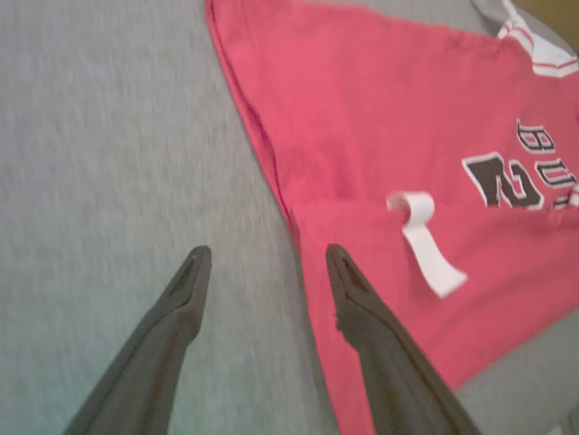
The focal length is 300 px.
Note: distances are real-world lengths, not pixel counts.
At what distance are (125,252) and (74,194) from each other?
28mm

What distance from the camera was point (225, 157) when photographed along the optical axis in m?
0.130

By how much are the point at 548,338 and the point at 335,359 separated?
0.195 metres

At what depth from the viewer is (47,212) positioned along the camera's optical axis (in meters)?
0.095

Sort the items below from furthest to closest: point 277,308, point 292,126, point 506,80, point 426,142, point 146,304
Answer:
point 506,80 → point 426,142 → point 292,126 → point 277,308 → point 146,304

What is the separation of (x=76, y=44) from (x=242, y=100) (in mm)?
73

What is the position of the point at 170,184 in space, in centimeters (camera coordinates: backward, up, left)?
(-11.6, 1.3, 4.8)

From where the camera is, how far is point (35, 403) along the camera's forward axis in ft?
0.265

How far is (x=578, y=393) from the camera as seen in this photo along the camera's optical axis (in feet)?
0.762

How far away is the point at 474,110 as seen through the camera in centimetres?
22.7

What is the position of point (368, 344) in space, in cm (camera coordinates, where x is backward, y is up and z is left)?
(-7.5, -3.3, -2.0)

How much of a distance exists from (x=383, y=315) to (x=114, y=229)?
9.5 cm

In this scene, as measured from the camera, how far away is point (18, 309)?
8.5 cm

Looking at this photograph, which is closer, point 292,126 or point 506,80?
point 292,126

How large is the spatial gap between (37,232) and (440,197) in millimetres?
196

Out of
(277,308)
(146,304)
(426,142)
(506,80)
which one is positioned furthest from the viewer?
(506,80)

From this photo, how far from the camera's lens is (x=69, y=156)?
0.103 meters

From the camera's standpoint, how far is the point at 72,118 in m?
0.107

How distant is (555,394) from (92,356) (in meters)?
0.301

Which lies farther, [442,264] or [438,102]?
[438,102]

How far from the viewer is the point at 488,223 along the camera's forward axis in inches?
7.34

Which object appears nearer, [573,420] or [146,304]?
[146,304]

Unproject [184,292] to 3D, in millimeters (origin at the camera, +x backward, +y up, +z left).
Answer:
(-81, -21, 30)
